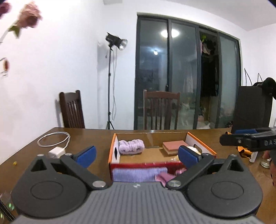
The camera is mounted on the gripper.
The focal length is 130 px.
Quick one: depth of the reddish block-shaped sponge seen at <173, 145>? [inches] About 19.7in
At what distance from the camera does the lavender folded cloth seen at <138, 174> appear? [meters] About 0.296m
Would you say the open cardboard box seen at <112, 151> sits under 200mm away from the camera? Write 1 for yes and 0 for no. 0
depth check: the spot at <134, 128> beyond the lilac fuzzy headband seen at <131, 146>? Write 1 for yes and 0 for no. 1
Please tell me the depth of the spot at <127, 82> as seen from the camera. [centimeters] About 197.6cm
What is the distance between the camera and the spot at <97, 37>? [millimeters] About 1670mm
